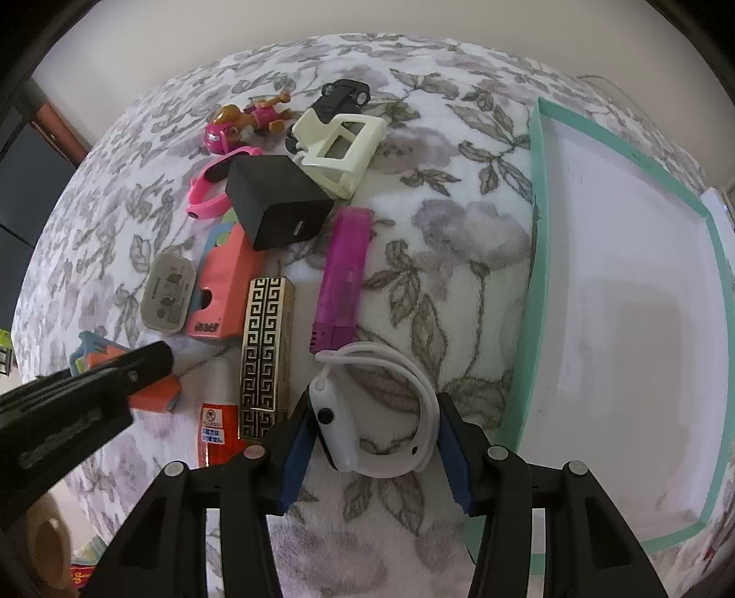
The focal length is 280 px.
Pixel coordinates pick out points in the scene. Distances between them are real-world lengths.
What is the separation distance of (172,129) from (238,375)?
350mm

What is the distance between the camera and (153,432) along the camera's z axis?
0.132m

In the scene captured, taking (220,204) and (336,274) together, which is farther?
(220,204)

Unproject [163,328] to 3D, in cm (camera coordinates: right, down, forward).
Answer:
(-10.8, 0.2, 11.7)

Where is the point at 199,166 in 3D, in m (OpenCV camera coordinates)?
(-0.154, -0.140, 0.189)

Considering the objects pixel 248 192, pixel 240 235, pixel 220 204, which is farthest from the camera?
pixel 220 204

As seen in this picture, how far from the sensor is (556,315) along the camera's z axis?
0.413 ft

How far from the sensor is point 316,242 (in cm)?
15.2

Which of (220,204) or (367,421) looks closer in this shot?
(367,421)

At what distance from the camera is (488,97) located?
17.7cm

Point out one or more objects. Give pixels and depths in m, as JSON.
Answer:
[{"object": "teal-rimmed white tray", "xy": [539, 257], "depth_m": 0.116}, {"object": "white smartwatch", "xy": [340, 428], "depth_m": 0.093}]

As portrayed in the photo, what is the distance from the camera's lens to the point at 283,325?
0.422 feet

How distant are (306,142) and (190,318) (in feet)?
0.383

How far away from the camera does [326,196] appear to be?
0.442ft

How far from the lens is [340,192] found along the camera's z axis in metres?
0.154

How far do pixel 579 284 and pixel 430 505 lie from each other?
0.464 ft

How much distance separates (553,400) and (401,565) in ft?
0.368

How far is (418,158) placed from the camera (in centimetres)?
16.2
